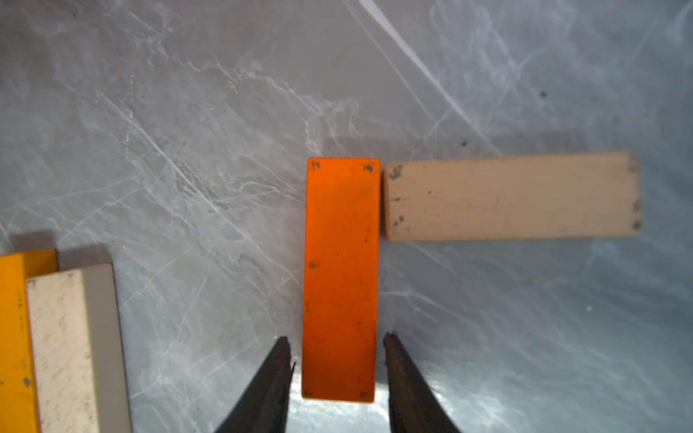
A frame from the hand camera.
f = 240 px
Relative to the jaws, the side-to-side position of the tan block @ <511, 195> is 6.4 cm to the right.
Measured from the fingertips in the gripper frame, the orange building block @ <340, 262> lies 0.0 cm to the left, 2.8 cm up and 1.5 cm forward.
In the tool frame, the tan block @ <511, 195>'s up/down displacement from the approach line is 5.2 cm up.
